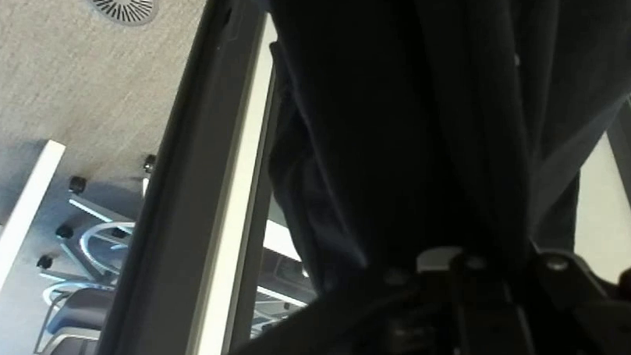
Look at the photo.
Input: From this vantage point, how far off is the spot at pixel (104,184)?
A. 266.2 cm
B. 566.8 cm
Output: A
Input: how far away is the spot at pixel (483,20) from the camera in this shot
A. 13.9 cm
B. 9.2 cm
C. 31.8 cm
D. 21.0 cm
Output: A
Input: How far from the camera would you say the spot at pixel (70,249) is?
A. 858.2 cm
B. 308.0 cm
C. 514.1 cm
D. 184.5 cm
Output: B
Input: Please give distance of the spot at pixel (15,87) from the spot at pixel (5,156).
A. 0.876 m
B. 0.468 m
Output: B
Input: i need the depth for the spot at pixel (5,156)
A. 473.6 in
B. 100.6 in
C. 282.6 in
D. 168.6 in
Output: B
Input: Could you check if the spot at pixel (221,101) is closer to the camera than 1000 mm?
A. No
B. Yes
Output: B
